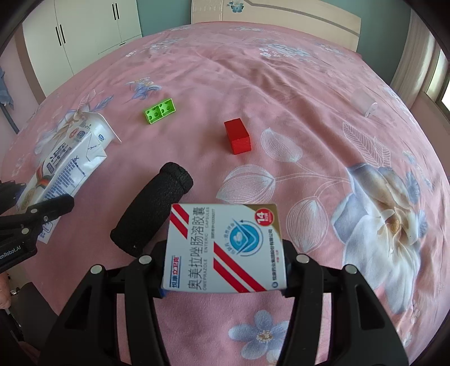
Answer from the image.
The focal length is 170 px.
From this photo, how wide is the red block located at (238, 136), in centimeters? That'd be about 2.2 cm.
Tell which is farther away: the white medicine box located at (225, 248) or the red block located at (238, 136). Probably the red block.
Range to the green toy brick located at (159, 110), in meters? Approximately 0.223 m.
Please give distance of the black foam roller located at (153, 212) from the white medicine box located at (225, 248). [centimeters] Looks like 7.7 cm.
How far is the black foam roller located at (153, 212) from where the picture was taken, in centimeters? 12.5 cm.
